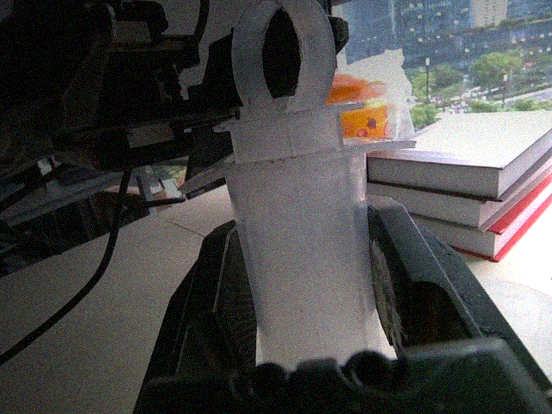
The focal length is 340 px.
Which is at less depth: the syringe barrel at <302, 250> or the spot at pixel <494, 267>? The syringe barrel at <302, 250>
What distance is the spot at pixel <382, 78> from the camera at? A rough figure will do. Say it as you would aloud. Fifty-four centimetres
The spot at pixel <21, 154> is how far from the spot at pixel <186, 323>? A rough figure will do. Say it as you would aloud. Seventeen centimetres
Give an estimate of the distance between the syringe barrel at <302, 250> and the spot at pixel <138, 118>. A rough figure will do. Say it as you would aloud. Nine centimetres
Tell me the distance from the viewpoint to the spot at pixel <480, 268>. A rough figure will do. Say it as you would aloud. Thirty-six centimetres
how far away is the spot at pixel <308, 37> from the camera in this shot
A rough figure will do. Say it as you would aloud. Seven centimetres
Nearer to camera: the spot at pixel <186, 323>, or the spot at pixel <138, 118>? The spot at pixel <186, 323>
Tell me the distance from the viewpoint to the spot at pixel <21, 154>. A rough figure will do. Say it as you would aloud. Eighteen centimetres
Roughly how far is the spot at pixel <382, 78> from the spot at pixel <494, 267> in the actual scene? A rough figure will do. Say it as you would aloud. Thirty-three centimetres
